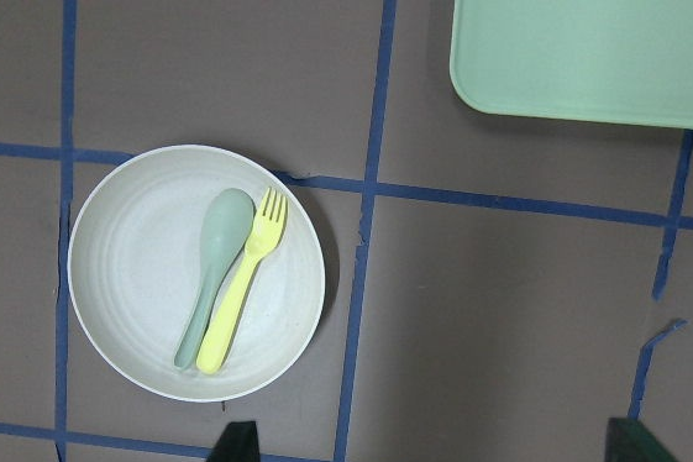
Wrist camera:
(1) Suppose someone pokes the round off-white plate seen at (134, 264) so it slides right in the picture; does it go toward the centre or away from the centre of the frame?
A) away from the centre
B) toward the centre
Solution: B)
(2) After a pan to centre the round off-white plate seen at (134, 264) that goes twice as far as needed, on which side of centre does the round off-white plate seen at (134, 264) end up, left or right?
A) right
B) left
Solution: A)
